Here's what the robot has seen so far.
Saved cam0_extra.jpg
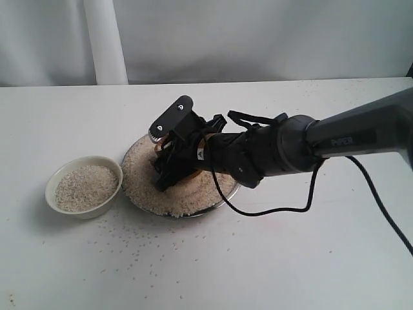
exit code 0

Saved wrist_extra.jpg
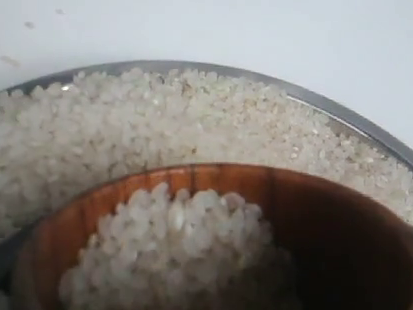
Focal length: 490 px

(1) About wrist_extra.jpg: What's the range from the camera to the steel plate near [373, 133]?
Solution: 0.195 meters.
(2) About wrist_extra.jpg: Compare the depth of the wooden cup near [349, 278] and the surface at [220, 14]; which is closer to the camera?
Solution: The wooden cup near [349, 278].
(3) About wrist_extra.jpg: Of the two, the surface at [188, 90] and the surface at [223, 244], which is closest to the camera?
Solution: The surface at [223, 244].
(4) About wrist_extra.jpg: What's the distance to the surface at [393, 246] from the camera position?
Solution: 0.095 meters.
